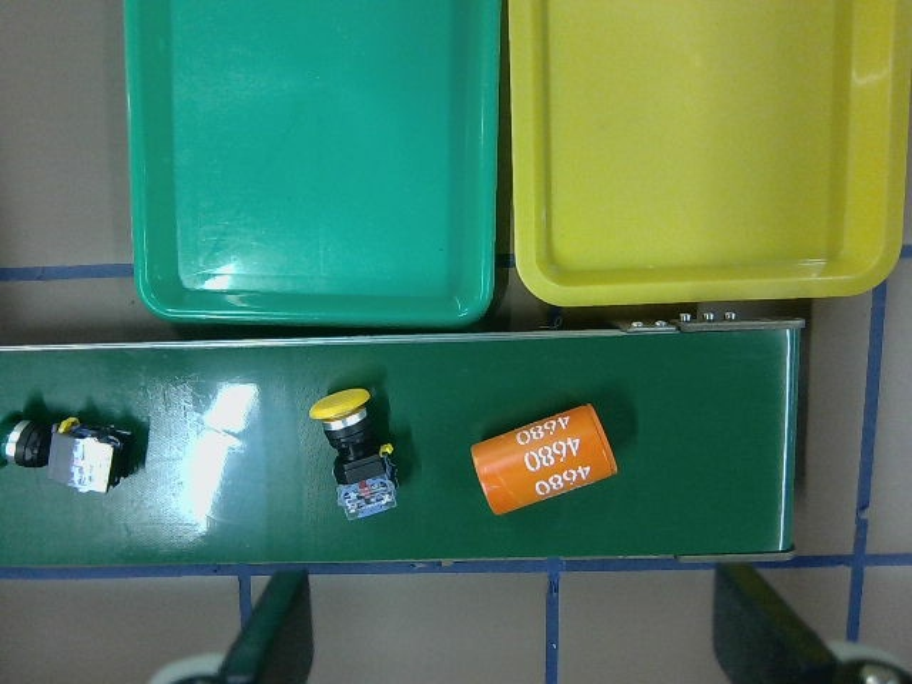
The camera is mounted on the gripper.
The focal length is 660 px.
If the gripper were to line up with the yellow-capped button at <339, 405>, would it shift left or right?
left

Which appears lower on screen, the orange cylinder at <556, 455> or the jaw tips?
the jaw tips

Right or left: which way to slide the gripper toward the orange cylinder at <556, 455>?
right

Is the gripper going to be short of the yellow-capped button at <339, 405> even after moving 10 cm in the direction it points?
yes

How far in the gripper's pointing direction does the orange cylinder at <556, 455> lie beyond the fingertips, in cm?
24 cm

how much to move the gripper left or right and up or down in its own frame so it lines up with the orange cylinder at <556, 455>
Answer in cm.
right: 5 cm / down: 4 cm

